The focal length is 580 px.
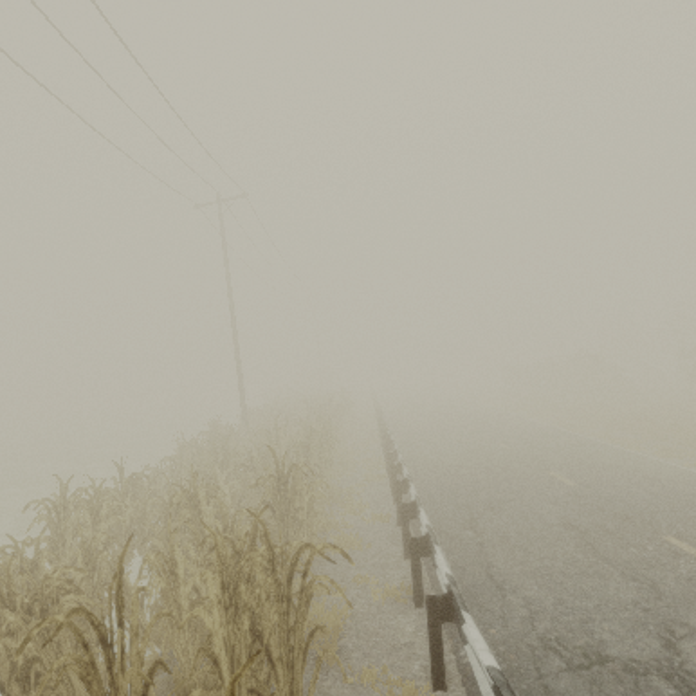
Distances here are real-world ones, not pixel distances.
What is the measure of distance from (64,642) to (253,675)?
1.99m

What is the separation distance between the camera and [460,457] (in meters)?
19.3

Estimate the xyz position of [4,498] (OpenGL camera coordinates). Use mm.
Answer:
(-11843, -5239, -18622)

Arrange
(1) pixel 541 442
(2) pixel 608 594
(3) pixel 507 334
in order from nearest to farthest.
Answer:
(2) pixel 608 594
(1) pixel 541 442
(3) pixel 507 334

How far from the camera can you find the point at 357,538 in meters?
11.4

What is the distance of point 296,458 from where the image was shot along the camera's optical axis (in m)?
13.4

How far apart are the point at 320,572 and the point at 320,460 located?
5282 millimetres

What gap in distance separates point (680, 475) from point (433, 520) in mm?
7443

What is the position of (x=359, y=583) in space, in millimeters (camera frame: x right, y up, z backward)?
(104, -3563, -9059)

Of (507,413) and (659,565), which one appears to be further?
(507,413)

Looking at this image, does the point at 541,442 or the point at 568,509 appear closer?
the point at 568,509

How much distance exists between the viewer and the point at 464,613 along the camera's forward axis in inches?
221

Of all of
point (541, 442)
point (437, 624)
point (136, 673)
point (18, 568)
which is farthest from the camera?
point (541, 442)

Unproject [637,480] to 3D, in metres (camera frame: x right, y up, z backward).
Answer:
(6.66, -3.11, -14.98)

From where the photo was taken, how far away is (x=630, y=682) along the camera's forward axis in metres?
5.99

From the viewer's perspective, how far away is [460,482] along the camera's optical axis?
50.6 ft

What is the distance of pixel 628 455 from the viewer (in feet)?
62.7

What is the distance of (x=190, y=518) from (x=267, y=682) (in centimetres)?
308

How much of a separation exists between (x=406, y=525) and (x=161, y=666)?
6.33m

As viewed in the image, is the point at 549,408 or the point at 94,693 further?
the point at 549,408
